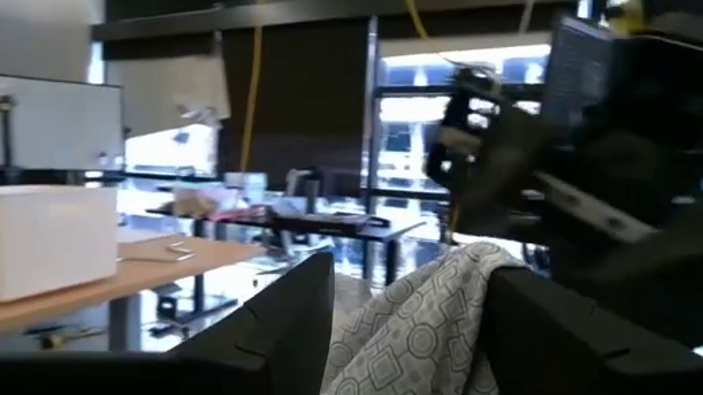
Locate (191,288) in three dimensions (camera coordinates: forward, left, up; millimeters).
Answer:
(3157, 1163, -659)

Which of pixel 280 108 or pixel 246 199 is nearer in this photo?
pixel 246 199

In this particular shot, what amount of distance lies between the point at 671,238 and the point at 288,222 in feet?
7.520

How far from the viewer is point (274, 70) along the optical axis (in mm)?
3635

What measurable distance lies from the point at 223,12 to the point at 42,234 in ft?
10.870

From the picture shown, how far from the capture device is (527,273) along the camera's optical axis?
8.8cm

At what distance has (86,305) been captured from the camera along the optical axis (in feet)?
3.179

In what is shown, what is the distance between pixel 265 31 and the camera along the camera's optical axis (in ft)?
11.926

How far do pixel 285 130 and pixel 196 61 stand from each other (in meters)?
1.067

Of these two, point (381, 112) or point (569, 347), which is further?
point (381, 112)

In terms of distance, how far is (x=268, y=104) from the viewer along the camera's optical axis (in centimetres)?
367.4

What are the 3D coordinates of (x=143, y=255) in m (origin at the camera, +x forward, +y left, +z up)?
(1.379, 0.662, -0.186)

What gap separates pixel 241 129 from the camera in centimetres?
374.7

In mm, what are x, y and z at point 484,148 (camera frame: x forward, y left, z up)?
(210, -65, 24)

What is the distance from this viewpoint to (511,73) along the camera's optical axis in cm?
313.2

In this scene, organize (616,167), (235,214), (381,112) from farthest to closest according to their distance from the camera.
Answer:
(381,112)
(235,214)
(616,167)

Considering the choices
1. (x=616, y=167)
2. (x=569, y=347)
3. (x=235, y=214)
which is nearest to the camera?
(x=569, y=347)

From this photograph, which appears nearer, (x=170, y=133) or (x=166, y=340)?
(x=166, y=340)

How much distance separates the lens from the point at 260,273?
11.893 ft

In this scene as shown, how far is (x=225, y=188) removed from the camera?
8.457 ft

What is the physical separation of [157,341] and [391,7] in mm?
2807

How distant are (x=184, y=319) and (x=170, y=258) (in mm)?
1721

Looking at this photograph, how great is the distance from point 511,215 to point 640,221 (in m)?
0.052
